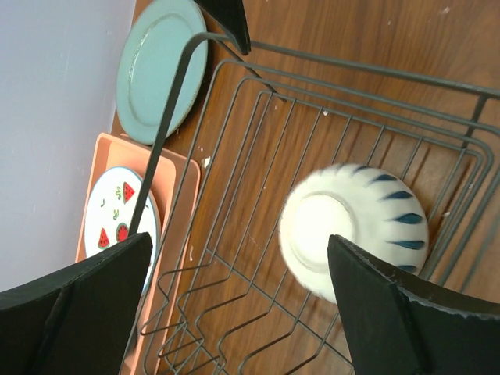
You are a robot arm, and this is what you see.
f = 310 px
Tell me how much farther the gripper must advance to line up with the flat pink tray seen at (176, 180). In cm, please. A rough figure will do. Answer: 18 cm
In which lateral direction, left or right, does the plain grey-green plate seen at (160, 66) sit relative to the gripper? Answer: left
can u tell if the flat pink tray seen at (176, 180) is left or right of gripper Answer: left
